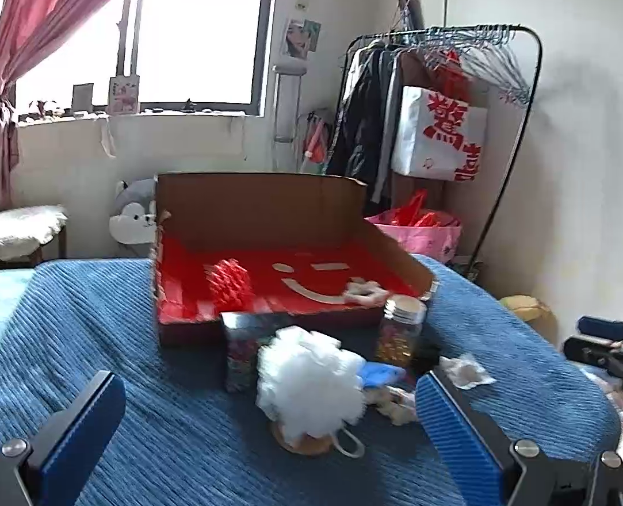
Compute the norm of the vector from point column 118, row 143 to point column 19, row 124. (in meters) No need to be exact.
0.7 m
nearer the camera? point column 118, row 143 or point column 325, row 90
point column 118, row 143
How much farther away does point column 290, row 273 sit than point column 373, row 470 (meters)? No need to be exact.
0.3 m
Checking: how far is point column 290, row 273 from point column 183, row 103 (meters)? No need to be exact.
1.7 m
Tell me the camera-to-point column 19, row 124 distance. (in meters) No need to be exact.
1.4 m
